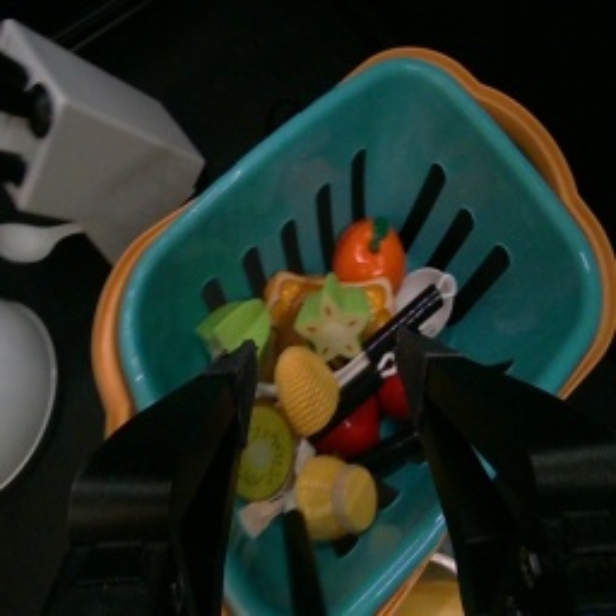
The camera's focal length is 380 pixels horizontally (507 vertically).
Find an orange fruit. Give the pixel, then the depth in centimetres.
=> [369, 256], 31.4 cm
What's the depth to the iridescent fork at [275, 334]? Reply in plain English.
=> I don't see the iridescent fork anywhere in the frame.
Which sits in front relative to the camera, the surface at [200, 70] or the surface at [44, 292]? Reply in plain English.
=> The surface at [44, 292] is closer to the camera.
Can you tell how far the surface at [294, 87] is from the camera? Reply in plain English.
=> Around 44.0 cm.
